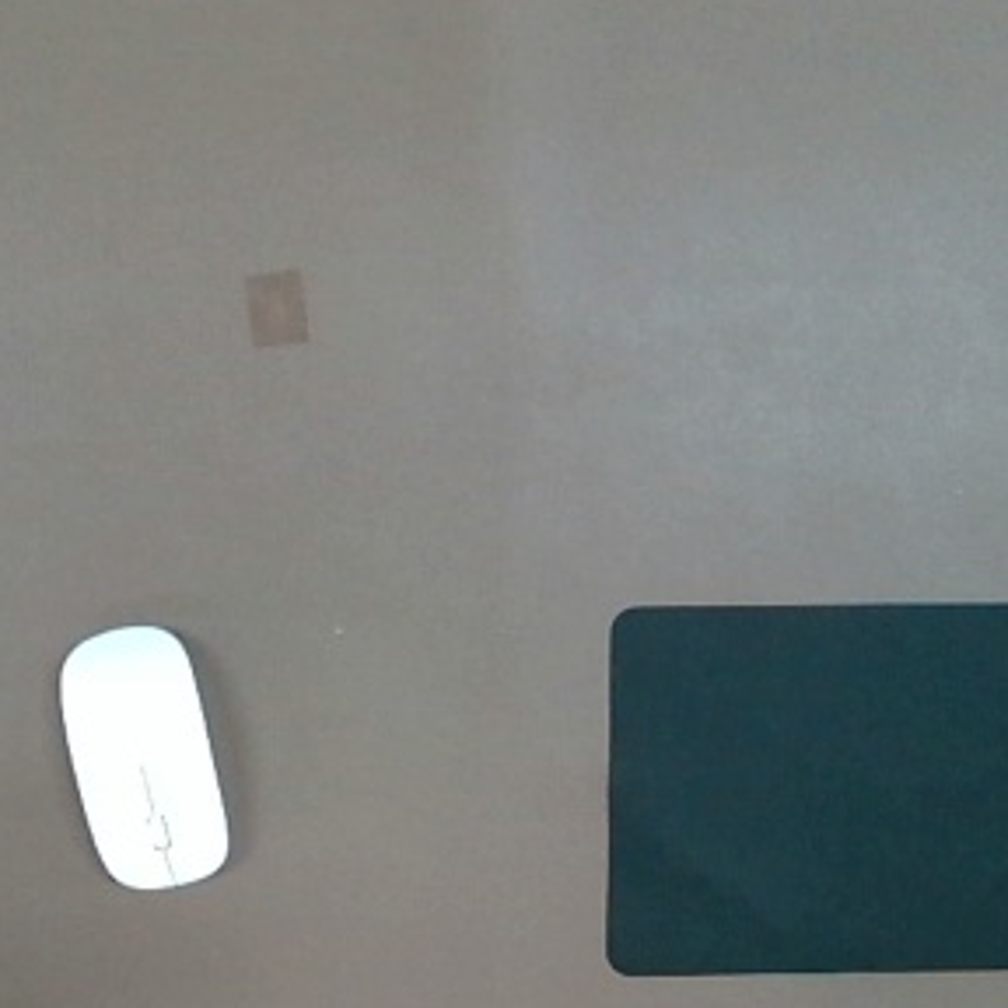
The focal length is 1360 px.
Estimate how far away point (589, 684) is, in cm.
58.6
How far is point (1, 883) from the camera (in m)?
0.60
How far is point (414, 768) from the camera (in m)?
0.59
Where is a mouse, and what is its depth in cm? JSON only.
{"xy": [148, 761], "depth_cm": 57.3}
